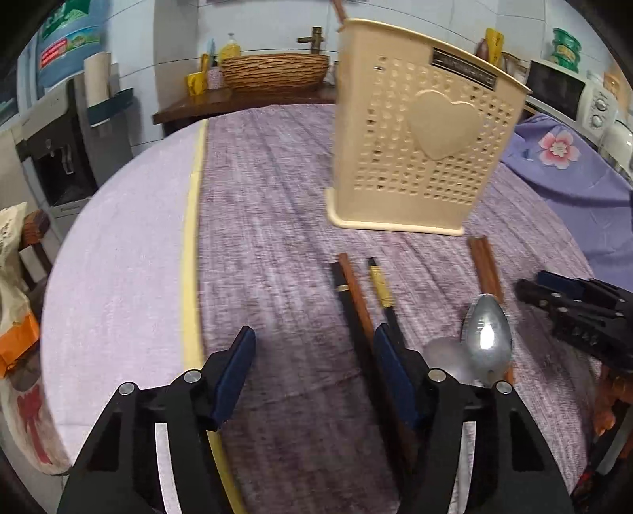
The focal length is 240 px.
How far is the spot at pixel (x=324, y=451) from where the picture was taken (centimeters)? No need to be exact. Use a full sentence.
From the look of it, the spot at pixel (x=324, y=451) is 9 cm from the camera.
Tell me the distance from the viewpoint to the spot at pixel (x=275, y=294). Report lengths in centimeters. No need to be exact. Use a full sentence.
In this image, the depth of the spot at pixel (x=275, y=294) is roughly 15 cm.
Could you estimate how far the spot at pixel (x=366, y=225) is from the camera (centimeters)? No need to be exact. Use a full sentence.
The spot at pixel (x=366, y=225) sits 19 cm from the camera.
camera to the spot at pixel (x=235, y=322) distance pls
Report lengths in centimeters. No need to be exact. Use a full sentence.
The camera is separated from the spot at pixel (x=235, y=322) by 13 cm.
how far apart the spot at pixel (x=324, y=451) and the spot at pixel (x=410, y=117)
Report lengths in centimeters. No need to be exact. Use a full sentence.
The 3D distance between the spot at pixel (x=324, y=451) and the spot at pixel (x=410, y=117) comes to 19 cm.
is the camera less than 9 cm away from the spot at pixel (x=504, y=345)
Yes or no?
No.
